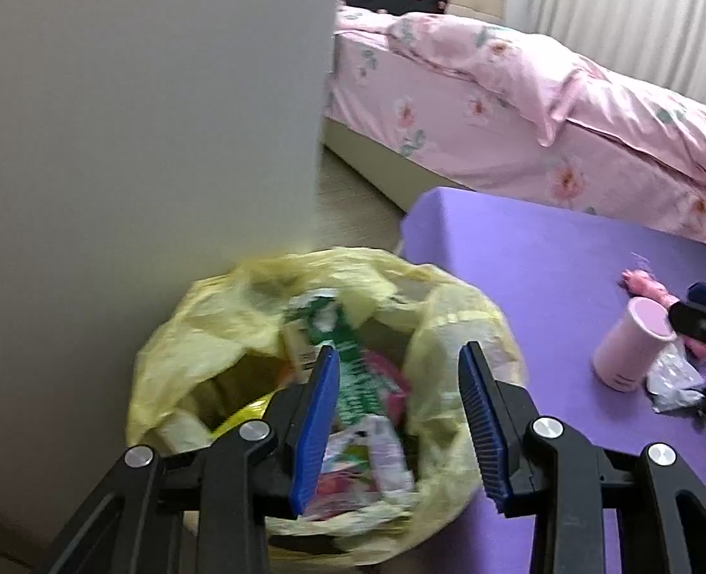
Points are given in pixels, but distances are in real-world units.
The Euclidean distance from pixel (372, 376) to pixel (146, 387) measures 0.15 m.
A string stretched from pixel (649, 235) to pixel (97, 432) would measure 0.76 m.
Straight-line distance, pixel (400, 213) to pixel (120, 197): 1.25 m.
